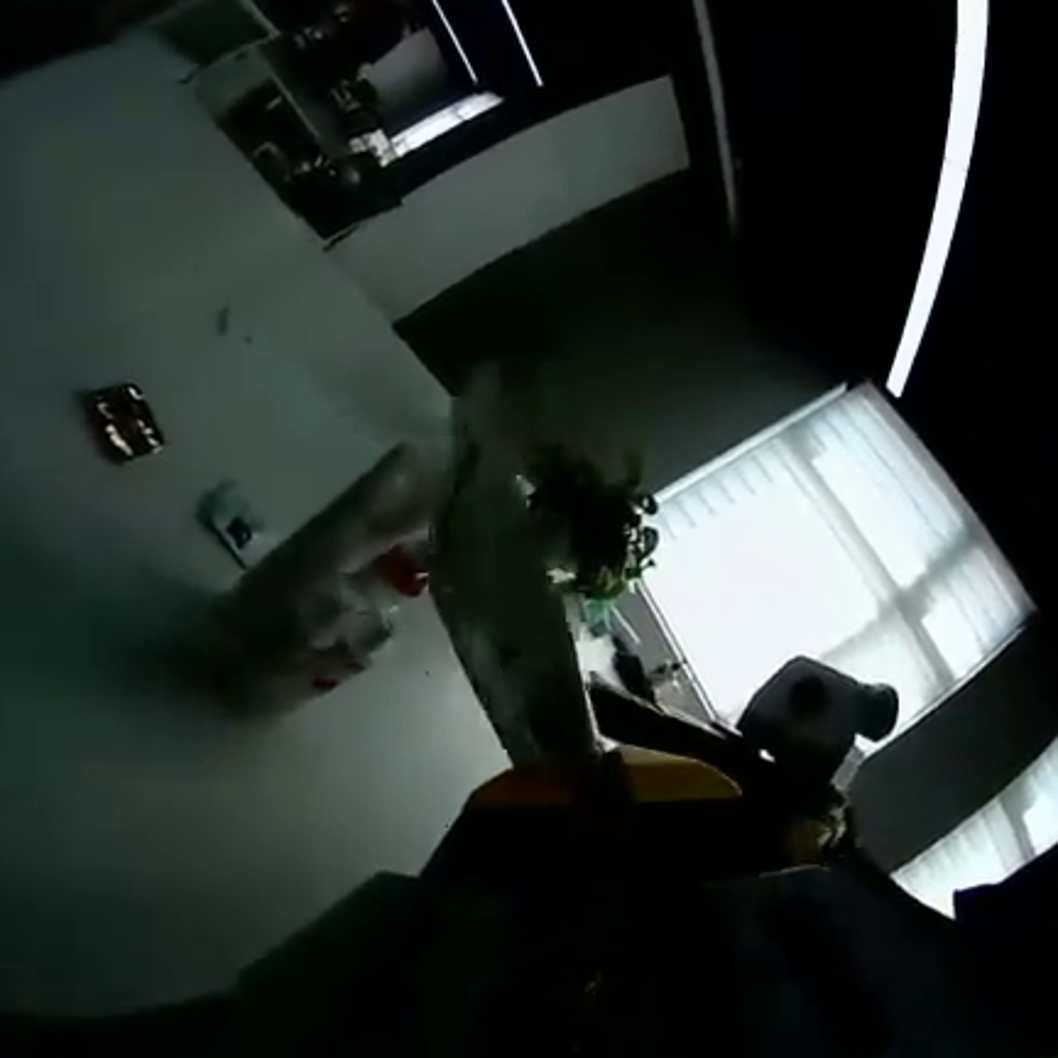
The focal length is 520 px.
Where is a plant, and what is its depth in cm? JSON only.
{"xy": [593, 515], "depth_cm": 116.2}
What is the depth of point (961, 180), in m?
1.104
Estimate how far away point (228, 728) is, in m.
0.235
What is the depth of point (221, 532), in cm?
31.4
